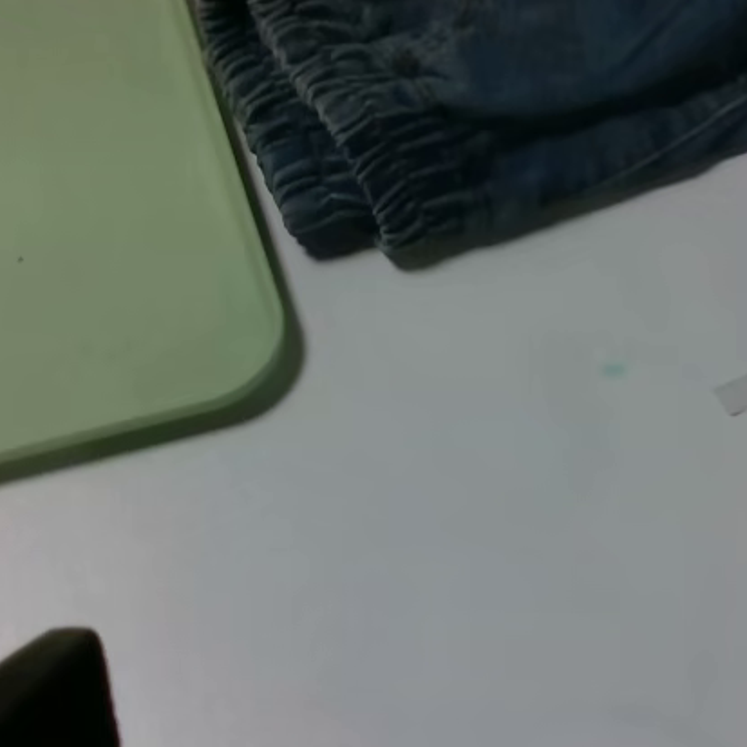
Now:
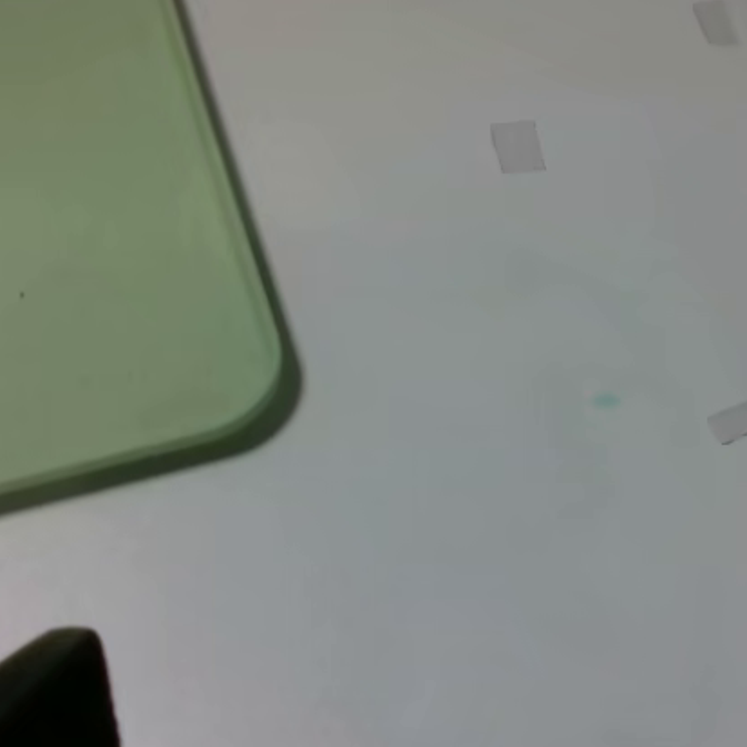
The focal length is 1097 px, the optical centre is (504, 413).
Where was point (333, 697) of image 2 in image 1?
[336, 669]
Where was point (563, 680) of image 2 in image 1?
[567, 654]
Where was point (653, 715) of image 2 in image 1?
[658, 689]
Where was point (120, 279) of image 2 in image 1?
[118, 244]
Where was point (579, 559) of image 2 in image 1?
[584, 532]
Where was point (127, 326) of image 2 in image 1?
[125, 293]
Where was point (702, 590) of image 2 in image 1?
[709, 563]
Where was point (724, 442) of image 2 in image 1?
[732, 413]
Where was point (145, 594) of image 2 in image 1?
[146, 565]
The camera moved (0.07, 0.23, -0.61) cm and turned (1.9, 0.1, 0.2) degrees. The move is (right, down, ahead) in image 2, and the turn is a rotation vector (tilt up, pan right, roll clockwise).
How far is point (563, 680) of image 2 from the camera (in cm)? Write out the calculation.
Match in image 1: (567, 654)
Lens distortion: small
Corrected for the turn = (567, 654) rotated by (-1.9, -0.1, -0.2) degrees = (566, 692)
Shift in y = 692 - 680 = 12 px
Pixels from centre = 692 - 413 = 279 px
Depth = (focal length · move down - pixels from centre · move ahead) / shift = (1097 · 0.23 - 279 · (-0.61)) / 12 = (252.31 - (-170.19)) / 12 = 422.5 / 12 = 35.2 cm
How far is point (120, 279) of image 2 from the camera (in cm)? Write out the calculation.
Match in image 1: (118, 244)
Lens distortion: small
Corrected for the turn = (118, 244) rotated by (-1.9, -0.1, -0.2) degrees = (117, 282)
Shift in x = 117 - 120 = -3 px, too small to triangulate
Depth by eye ≈ 42.2 cm
